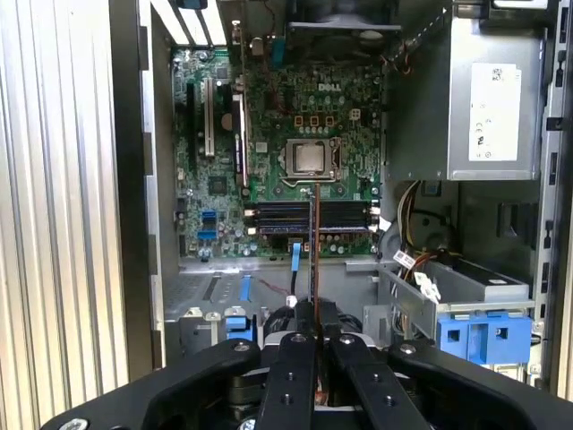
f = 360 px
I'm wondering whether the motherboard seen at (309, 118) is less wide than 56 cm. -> Yes
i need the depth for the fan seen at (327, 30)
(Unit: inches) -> The depth of the fan seen at (327, 30) is 11 in.
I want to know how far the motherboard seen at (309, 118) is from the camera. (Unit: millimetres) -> Along the camera's viewing axis, the motherboard seen at (309, 118) is 420 mm out.
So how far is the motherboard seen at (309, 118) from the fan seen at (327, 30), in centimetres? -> The Euclidean distance from the motherboard seen at (309, 118) to the fan seen at (327, 30) measures 14 cm.
